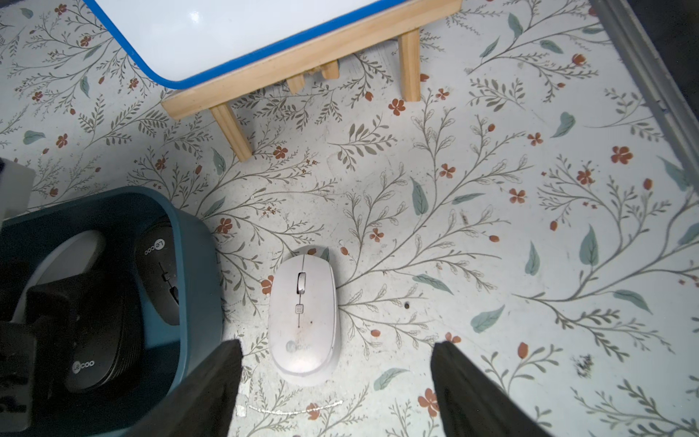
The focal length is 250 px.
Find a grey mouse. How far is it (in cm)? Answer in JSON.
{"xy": [156, 263], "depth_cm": 21.7}
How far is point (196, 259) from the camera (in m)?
0.198
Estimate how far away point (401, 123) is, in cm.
24.6
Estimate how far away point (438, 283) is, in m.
0.215
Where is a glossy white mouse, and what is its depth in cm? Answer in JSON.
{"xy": [304, 316], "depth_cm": 19.6}
